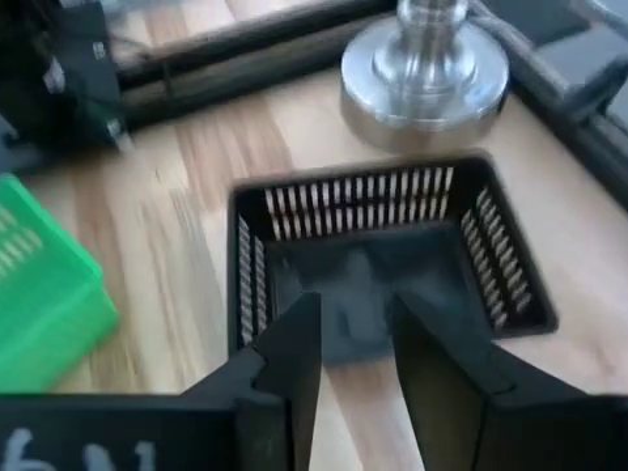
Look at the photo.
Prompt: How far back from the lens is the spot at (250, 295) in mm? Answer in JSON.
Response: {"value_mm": 238}

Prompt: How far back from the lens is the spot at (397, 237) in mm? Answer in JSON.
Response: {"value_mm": 281}

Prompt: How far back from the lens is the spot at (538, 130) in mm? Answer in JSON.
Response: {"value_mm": 315}

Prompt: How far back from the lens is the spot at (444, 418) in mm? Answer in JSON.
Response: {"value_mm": 71}

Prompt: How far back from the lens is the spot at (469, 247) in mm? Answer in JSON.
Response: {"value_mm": 271}

